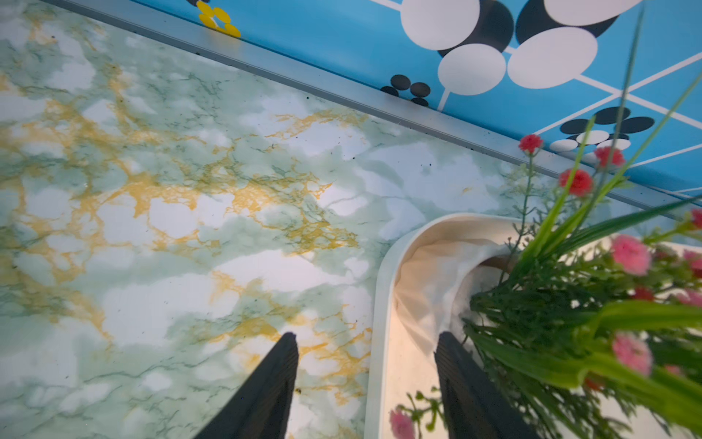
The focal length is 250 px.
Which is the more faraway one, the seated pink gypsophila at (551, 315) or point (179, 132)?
Point (179, 132)

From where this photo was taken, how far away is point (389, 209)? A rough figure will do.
0.22 m

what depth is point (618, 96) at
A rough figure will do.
0.20 m

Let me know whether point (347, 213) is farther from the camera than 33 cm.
No

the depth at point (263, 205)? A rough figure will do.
0.20 m

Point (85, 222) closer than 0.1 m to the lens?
No

